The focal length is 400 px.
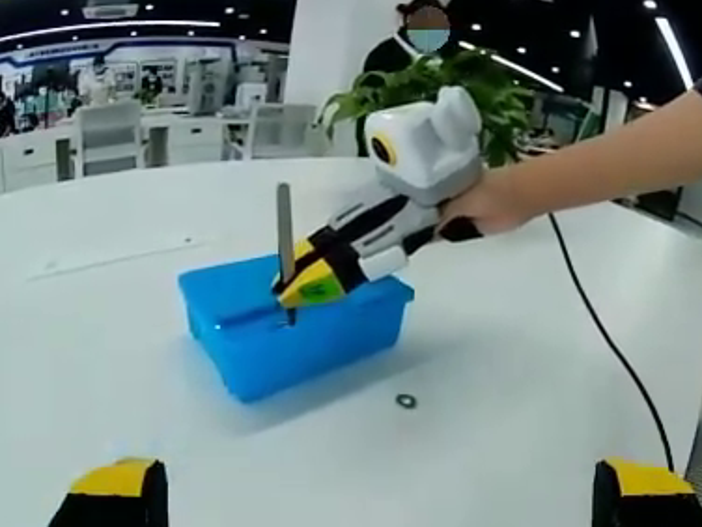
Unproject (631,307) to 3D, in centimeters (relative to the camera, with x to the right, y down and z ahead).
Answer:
(40.5, 5.8, 46.3)

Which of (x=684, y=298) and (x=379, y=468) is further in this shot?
(x=684, y=298)

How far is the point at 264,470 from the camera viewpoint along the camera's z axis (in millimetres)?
204

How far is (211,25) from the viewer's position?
15.986 feet

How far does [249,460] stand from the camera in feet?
0.685

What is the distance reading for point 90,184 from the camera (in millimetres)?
781

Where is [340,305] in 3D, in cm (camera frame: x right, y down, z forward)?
(-0.8, 3.1, 28.9)

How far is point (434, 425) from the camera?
25.2 centimetres

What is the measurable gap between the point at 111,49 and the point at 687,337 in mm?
6575

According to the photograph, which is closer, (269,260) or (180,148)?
(269,260)

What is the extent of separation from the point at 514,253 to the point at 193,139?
242.7cm

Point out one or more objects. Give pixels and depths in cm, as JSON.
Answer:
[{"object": "washer", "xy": [407, 398], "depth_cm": 27.5}]

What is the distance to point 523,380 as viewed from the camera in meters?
0.304

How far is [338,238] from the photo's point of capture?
1.021 ft

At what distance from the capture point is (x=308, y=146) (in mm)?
2812

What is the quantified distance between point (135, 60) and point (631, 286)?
629.0 centimetres

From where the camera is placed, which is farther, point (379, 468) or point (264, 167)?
point (264, 167)

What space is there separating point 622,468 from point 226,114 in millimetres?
3306
